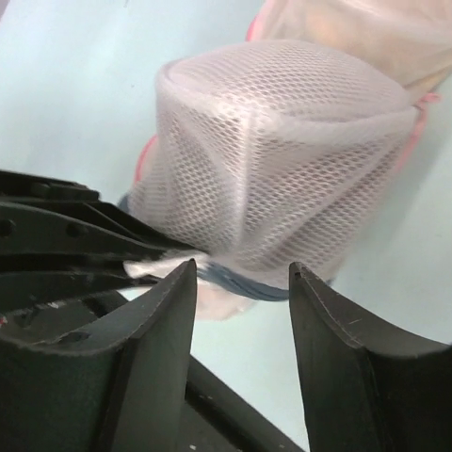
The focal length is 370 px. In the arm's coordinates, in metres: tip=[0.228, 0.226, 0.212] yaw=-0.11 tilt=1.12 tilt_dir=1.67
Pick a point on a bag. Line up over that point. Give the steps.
Bag: pixel (414, 40)
Where the gripper would land: (279, 276)
Offset right in the picture ≈ 0.081 m
Offset up in the picture ≈ 0.167 m
Picture right, in the arm's axes = (cos(yaw), sin(yaw)) = (cos(-0.11), sin(-0.11)) = (0.994, -0.110)
Picture up, in the arm's axes = (-sin(yaw), cos(yaw)) = (0.110, 0.994)
Move = offset right × picture right + offset up × picture up = 0.081 × (0.994, -0.110) + 0.167 × (0.110, 0.994) = (0.099, 0.157) m
Goal = tip + move = (0.228, 0.226) + (0.099, 0.157) = (0.327, 0.383) m
Distance to move = √(0.099² + 0.157²) = 0.186 m
Lined up already (within 0.02 m)? 0.186 ≥ 0.02, so no
